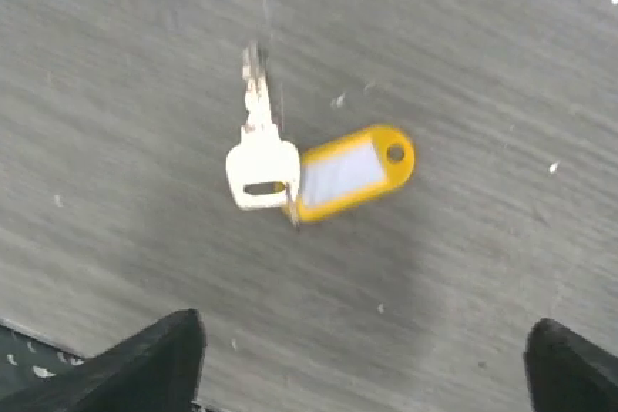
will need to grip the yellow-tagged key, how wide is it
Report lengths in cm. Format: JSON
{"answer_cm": 2.3}
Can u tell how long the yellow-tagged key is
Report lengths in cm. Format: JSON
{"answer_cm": 4.0}
